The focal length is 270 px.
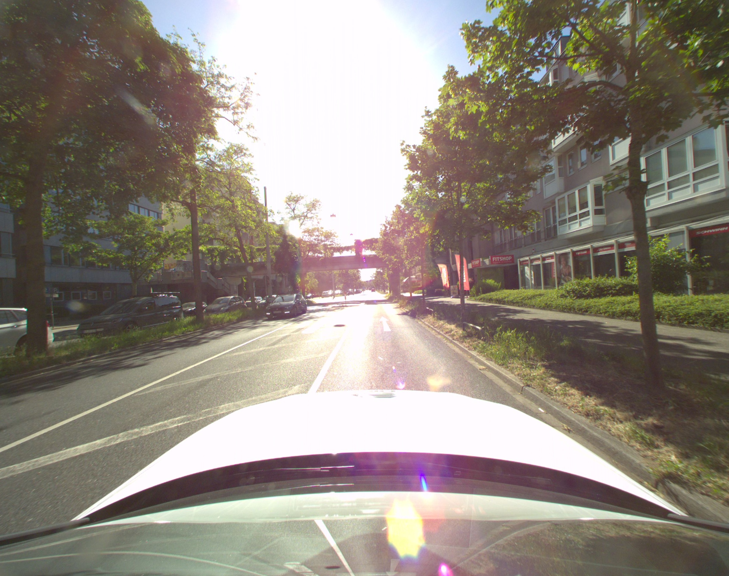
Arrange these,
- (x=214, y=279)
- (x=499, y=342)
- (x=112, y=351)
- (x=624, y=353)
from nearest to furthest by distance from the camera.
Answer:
(x=624, y=353)
(x=499, y=342)
(x=112, y=351)
(x=214, y=279)

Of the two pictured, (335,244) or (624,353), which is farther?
(335,244)

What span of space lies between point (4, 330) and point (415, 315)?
14.4 m

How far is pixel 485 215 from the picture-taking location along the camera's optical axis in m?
8.05

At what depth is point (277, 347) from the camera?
7.37 metres

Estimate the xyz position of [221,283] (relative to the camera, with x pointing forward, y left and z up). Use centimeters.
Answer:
(3472, 1890, 34)

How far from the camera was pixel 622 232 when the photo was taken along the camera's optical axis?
45.6ft

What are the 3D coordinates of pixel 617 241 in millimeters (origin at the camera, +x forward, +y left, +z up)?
(12207, -11088, 1977)

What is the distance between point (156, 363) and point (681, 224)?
1850 cm

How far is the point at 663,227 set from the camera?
38.9 feet

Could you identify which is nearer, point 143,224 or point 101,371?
point 101,371

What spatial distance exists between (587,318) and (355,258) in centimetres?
3213

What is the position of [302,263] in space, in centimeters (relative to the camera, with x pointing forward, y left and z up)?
(3510, 862, 287)

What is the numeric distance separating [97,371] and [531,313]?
1320 cm

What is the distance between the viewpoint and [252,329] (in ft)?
39.7

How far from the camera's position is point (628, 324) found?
6895 mm

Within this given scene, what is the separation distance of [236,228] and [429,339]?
699 inches

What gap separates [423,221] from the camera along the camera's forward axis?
8.96 m

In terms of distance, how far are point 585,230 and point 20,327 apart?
24504mm

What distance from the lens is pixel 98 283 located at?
3335 centimetres

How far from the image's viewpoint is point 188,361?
21.2ft

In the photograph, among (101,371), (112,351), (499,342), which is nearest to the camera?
(499,342)

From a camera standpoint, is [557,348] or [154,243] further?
[154,243]
